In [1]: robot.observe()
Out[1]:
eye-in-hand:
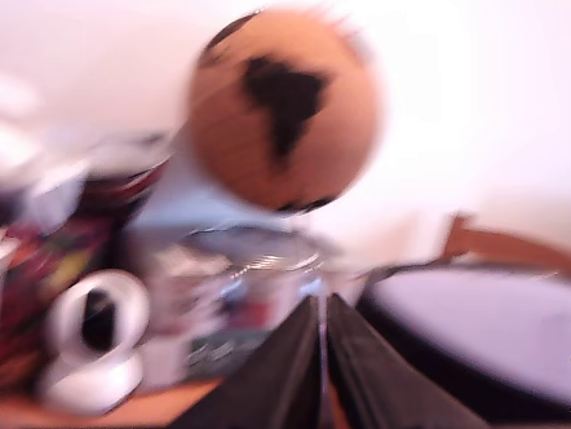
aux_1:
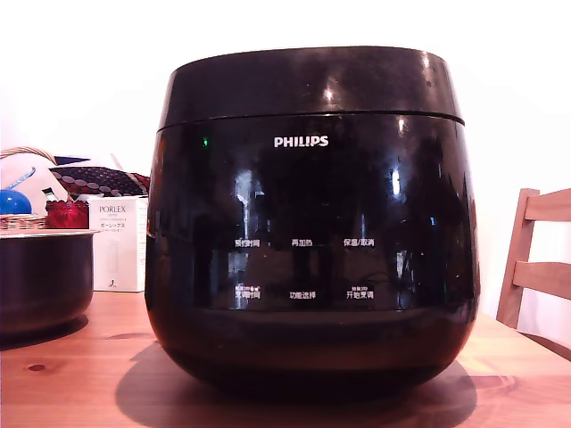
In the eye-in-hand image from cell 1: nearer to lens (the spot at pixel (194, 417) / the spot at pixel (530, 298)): The spot at pixel (194, 417)
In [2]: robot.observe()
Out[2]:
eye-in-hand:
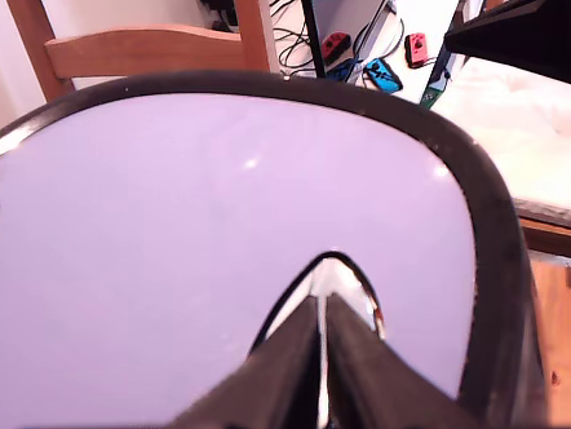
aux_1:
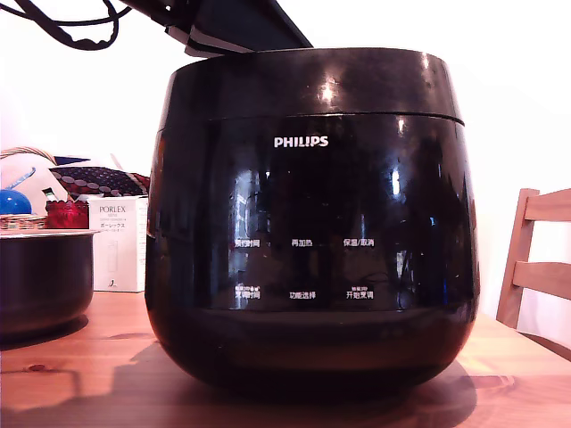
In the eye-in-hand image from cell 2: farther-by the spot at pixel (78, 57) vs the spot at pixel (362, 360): 62.7 cm
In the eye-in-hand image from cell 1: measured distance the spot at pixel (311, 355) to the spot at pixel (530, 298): 32.9 cm
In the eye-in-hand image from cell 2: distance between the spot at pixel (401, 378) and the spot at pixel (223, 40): 60.7 cm
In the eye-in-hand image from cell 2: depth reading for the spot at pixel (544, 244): 72.7 cm
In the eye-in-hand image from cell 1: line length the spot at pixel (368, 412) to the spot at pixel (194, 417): 2.5 cm
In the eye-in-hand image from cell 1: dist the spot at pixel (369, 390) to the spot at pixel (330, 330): 2.5 cm
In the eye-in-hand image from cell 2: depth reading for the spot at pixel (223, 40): 65.1 cm
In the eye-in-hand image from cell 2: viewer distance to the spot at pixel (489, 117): 86.1 cm
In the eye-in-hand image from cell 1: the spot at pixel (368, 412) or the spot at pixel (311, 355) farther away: The spot at pixel (311, 355)
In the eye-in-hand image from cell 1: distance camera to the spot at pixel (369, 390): 9.0 cm
